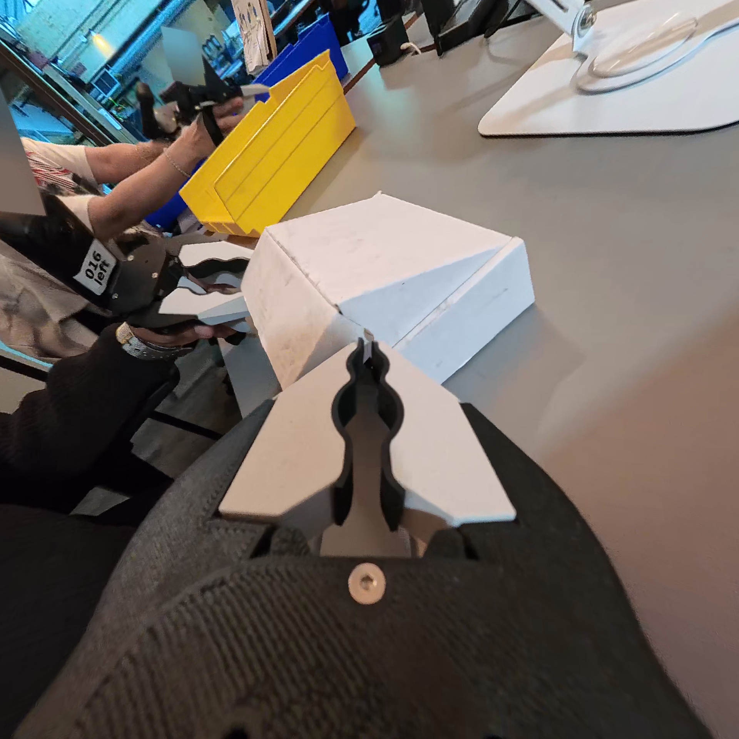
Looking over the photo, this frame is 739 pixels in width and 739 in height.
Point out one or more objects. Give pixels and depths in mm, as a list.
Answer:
- yellow bin [272,160]: 469 mm

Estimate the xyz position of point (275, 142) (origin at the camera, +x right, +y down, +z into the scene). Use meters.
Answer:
(-0.140, -0.338, 0.461)

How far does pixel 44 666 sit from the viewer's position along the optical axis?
0.592ft

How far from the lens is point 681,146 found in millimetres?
198

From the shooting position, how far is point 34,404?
0.352m

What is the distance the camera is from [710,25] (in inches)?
8.74

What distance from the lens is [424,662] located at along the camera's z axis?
0.138 feet

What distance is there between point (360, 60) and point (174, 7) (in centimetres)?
649.1

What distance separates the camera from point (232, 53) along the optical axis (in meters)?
4.671

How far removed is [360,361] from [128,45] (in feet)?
24.195

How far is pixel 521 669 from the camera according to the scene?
0.041 metres

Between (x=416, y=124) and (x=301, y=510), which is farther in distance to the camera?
(x=416, y=124)

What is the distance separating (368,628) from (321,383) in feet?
0.223

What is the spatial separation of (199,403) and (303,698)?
205.8 cm

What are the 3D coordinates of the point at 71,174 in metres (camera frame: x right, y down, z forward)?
(-0.762, -0.499, 0.792)

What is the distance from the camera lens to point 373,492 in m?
0.193

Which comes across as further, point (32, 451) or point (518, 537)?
point (32, 451)

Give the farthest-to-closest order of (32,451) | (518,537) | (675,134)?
(32,451) → (675,134) → (518,537)
